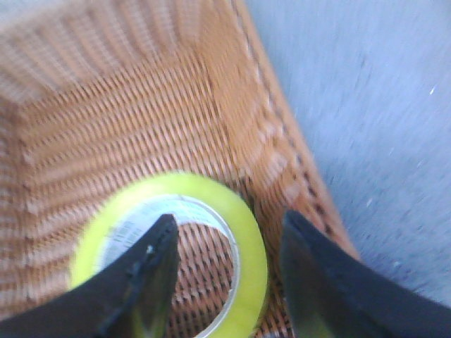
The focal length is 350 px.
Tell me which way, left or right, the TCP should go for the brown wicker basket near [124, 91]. Hmm, left.
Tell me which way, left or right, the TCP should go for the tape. Hmm, left.
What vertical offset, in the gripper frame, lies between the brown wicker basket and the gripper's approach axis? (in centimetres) Approximately 1.6 cm up.
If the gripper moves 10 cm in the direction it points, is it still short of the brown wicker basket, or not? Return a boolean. true
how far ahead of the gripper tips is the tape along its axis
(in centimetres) Roughly 8.7 cm.
